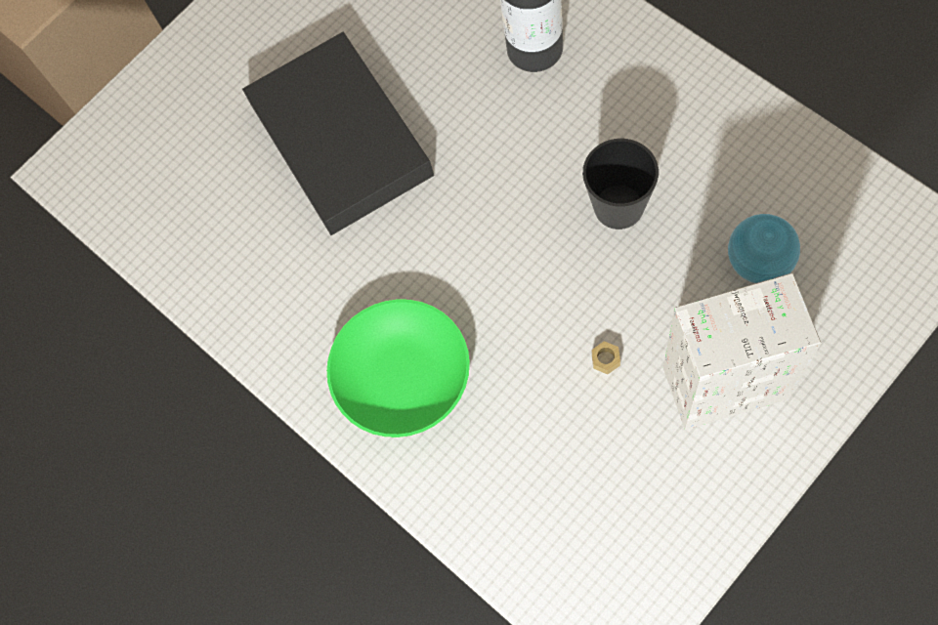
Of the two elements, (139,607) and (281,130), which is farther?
(139,607)

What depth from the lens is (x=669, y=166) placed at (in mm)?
1198

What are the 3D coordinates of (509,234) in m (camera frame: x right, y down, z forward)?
(0.041, -0.078, 1.190)

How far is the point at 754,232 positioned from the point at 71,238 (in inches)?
58.79

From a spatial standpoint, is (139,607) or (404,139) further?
(139,607)

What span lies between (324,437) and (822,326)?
48.5cm

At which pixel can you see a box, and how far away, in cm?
(739,351), 95.1 cm

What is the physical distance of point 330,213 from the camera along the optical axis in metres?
1.180

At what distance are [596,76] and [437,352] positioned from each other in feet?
1.119

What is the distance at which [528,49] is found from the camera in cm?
120.9

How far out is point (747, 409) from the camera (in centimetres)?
109.8

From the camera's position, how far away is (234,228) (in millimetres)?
1223

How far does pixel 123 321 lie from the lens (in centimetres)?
213.6

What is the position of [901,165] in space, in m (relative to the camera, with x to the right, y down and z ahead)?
(0.761, -0.259, 2.090)

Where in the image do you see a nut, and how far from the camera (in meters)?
[608, 349], 1.130 meters

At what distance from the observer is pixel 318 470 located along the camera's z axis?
79.06 inches

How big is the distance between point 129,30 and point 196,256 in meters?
0.854

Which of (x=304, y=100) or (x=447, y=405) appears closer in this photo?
(x=447, y=405)

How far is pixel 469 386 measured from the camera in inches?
44.93
